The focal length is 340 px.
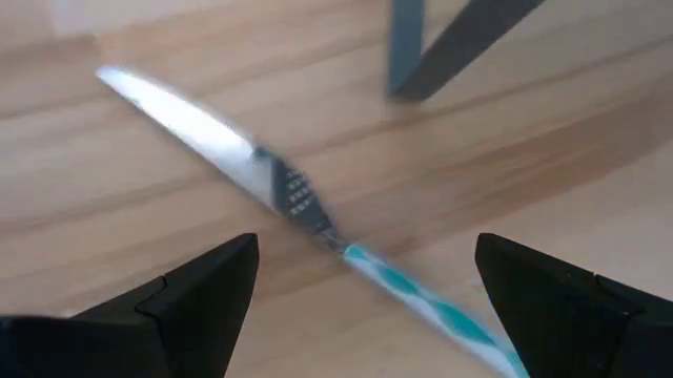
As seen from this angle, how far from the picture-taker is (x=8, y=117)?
118 millimetres

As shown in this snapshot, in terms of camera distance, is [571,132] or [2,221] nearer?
[2,221]

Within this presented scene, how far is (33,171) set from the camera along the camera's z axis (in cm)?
11.7

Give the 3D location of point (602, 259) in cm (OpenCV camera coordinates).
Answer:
(11.8, 3.1, 15.1)

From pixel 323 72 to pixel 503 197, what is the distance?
93mm

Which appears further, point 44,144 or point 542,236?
point 542,236

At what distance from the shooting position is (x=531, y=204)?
14.8 centimetres

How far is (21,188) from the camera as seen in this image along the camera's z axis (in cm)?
11.6

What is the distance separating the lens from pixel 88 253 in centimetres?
11.7

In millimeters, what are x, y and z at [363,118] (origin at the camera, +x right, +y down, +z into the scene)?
(10, -30, 139)

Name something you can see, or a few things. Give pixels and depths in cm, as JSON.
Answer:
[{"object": "knife", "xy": [305, 205], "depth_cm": 13.0}]

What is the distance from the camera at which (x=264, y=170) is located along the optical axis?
0.130 metres

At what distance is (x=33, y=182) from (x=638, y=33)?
0.273 metres

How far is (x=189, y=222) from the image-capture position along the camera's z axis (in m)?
0.124

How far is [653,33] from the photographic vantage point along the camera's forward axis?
0.560ft

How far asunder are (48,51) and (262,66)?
7.6 cm
